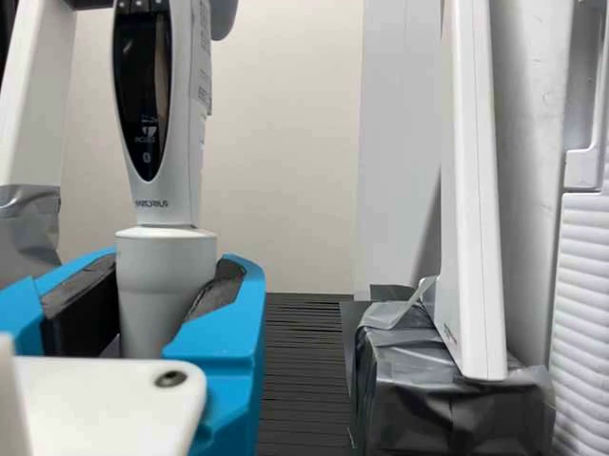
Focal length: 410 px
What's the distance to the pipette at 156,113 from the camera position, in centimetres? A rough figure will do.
About 11 centimetres.

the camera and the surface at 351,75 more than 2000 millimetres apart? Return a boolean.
False

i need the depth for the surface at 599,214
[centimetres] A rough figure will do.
The surface at 599,214 sits about 19 centimetres away.

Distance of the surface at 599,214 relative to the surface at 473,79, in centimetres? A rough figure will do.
Straight line: 9 centimetres.

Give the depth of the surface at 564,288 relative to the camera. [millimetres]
The surface at 564,288 sits about 215 millimetres away.

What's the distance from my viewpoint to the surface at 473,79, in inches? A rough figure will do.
That's 9 inches.

